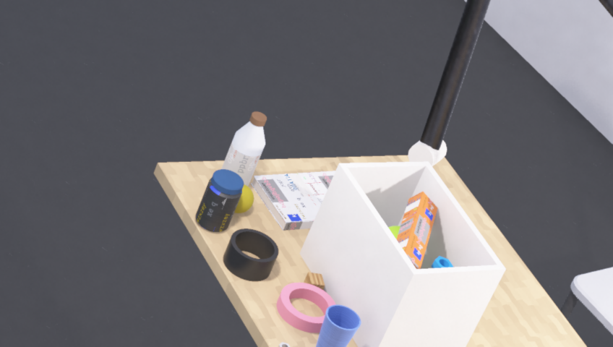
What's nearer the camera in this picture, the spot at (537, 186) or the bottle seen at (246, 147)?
The bottle seen at (246, 147).

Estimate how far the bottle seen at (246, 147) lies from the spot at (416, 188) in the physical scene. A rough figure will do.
1 foot.

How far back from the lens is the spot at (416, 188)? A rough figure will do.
12 feet.

